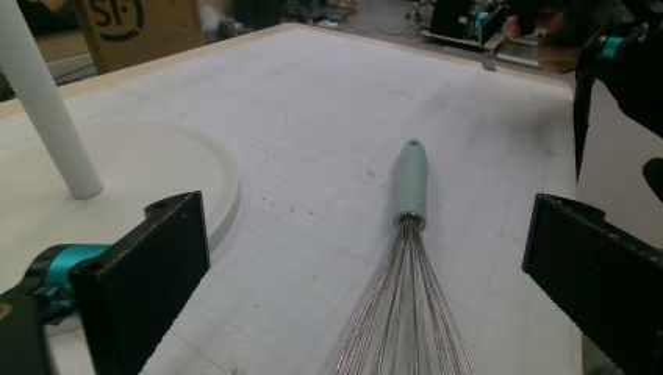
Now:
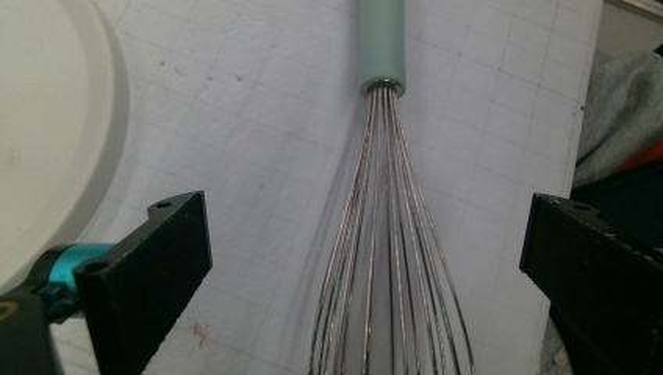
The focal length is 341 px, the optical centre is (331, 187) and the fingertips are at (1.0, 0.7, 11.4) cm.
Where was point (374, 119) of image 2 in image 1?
[402, 237]
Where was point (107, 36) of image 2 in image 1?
[237, 181]
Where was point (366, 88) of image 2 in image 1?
[398, 220]
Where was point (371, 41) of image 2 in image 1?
[403, 194]
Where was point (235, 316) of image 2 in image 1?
[269, 369]
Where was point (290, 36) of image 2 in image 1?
[349, 196]
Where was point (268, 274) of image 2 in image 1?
[305, 340]
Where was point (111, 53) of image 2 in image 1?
[237, 187]
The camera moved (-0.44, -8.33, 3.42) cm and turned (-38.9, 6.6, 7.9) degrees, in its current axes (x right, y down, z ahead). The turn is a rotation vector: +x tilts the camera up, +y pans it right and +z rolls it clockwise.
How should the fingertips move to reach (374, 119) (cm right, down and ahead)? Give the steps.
In image 1: (402, 237)
Lens distortion: small
Corrected for the turn = (402, 237) rotated by (38.9, -6.6, -7.9) degrees = (357, -22)
Parallax in y = -22 - 119 = -141 px
Pixels from centre = -22 - 187 = -209 px
Depth = (focal length * move down - pixels from centre * move ahead) / parallax = (341 * (-8.33) - (-209) * 3.42) / (-141) = (-2840.53 - (-714.78)) / (-141) = -2125.75 / (-141) = 15.1 cm
Right of the camera = (x - centre x) * depth / focal length = (374 - 331) * 15.1 / 341 = 1.9 cm
Down from the camera = (y - centre y) * depth / focal length = (119 - 187) * 15.1 / 341 = -3.0 cm
From the fingertips = (right, down, depth) - fingertips = (1.9, -3.0, 15.1) - (1.0, 0.7, 11.4) = (0.9, -3.7, 3.7) cm
Between the fingers? no
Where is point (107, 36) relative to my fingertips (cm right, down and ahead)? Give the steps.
In image 1: (237, 181)
Lens distortion: small
Corrected for the turn = (237, 181) rotated by (38.9, -6.6, -7.9) degrees = (137, -81)
Parallax in y = -81 - 36 = -117 px
Pixels from centre = -81 - 187 = -268 px
Depth = (focal length * move down - pixels from centre * move ahead) / parallax = (341 * (-8.33) - (-268) * 3.42) / (-117) = (-2840.53 - (-916.56)) / (-117) = -1923.97 / (-117) = 16.4 cm
Right of the camera: about -11.0 cm
Down from the camera: about -7.4 cm
From the fingertips = (right, down, depth) - fingertips = (-11.0, -7.4, 16.4) - (1.0, 0.7, 11.4) = (-12.0, -8.1, 5.0) cm
Between the fingers? no
